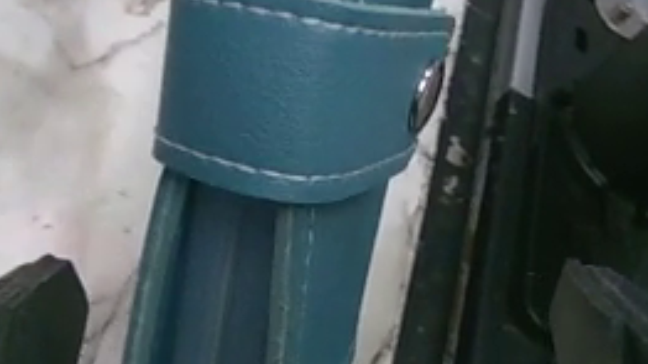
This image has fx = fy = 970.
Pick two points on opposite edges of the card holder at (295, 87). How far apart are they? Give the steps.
Actual span: about 3.2 cm
Edges: (170, 29), (440, 60)
Span in the image = sqrt((440 - 170)^2 + (60 - 29)^2) = 272 px
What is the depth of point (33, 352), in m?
0.135
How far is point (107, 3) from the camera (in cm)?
29.8
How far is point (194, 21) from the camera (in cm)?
10.1
